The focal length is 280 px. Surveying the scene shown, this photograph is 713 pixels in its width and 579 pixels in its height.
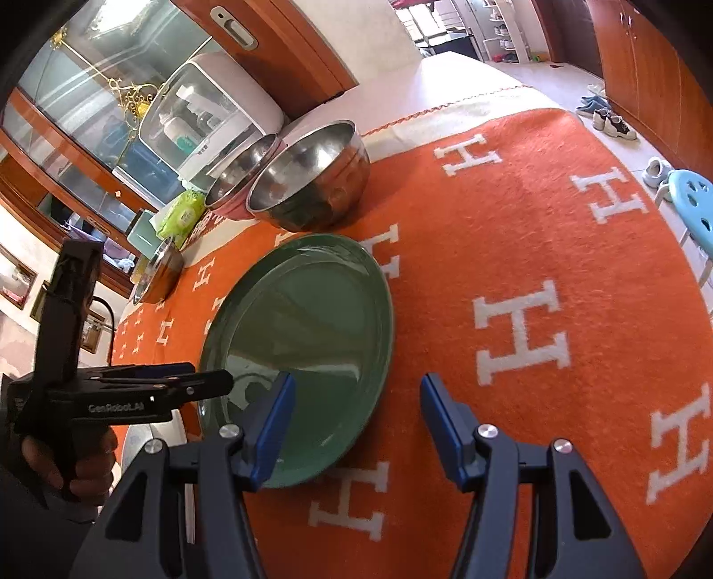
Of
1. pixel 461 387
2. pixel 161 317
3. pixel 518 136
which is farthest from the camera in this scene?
pixel 161 317

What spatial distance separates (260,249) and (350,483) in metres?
0.238

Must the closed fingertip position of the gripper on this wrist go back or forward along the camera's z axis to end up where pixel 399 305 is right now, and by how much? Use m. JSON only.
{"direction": "forward", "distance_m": 0.025}

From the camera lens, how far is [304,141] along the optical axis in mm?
219

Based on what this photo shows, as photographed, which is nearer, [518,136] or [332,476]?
[332,476]

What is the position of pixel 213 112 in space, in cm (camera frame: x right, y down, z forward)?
(-28.2, -38.1, 37.5)

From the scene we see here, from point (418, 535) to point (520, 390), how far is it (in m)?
0.082

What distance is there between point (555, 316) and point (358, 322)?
0.106 meters

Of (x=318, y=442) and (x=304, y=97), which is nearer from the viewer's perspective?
(x=318, y=442)

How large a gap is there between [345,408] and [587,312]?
0.132 m

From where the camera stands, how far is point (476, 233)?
0.147 m

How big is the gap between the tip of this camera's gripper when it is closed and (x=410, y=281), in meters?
0.066

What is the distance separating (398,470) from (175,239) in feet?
1.966

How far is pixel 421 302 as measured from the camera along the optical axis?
5.81 inches

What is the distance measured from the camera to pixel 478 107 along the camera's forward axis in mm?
202

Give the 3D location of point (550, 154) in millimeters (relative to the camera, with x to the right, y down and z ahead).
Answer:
(141, -112, 139)

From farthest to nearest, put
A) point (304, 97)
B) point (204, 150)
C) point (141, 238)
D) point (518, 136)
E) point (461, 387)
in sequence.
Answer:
point (141, 238) > point (304, 97) > point (204, 150) > point (518, 136) > point (461, 387)

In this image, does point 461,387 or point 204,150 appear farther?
point 204,150

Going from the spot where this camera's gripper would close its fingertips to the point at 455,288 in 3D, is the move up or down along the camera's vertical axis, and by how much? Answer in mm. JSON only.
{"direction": "up", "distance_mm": 46}

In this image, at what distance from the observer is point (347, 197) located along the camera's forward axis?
18.6 cm

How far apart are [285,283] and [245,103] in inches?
17.54

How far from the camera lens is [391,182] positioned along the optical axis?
0.686ft

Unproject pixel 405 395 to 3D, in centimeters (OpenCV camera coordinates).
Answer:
(2.4, 4.4, 12.9)

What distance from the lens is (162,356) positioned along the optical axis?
1.018 feet

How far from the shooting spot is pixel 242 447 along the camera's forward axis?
0.230ft

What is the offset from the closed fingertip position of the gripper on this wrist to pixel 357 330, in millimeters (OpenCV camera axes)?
(-1, -23, 25)

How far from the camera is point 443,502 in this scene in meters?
0.094
